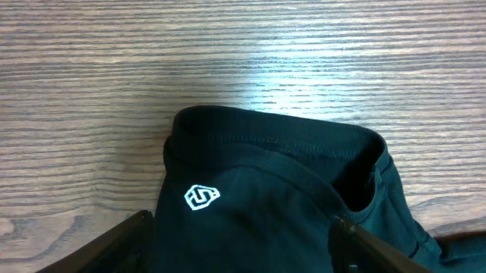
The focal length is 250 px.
Seen from the camera, the white logo at 201,194 lies at a depth of 6 inches.
A string stretched from the dark cloth at 298,171 to the white logo at 201,194 would measure 2 inches.
